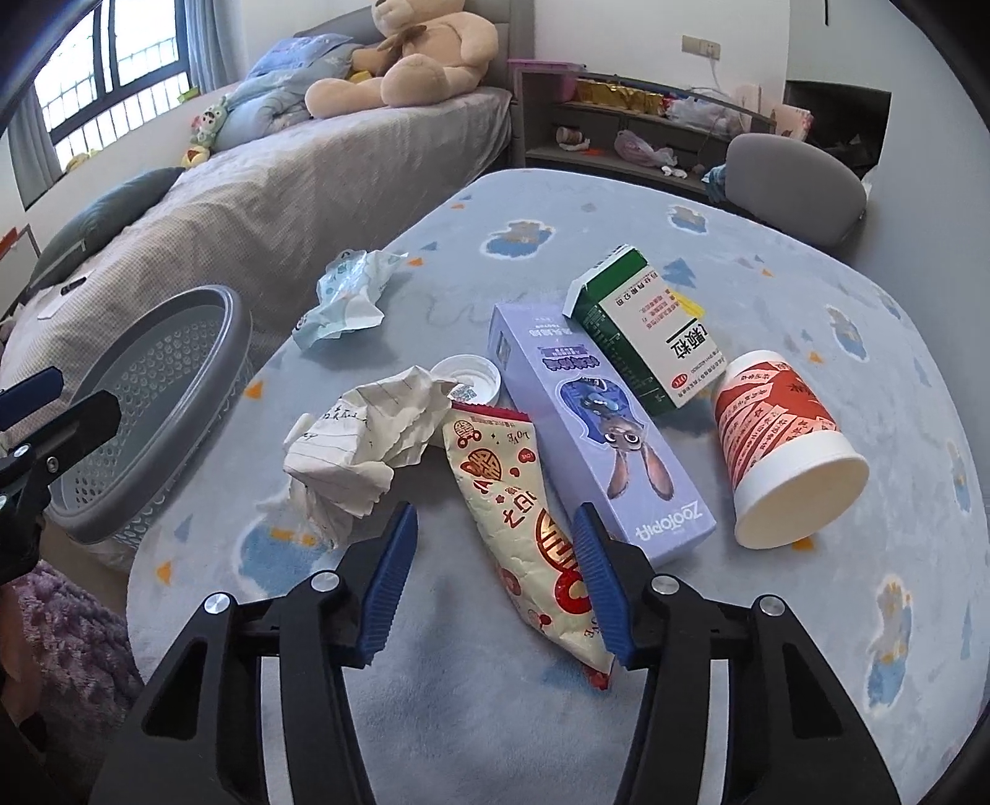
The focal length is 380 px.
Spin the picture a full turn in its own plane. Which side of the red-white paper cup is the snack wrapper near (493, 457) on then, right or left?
left
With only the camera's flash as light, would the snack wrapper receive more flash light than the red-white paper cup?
no
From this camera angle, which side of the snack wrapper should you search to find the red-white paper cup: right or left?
right
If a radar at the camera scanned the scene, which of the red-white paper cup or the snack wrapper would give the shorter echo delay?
the red-white paper cup
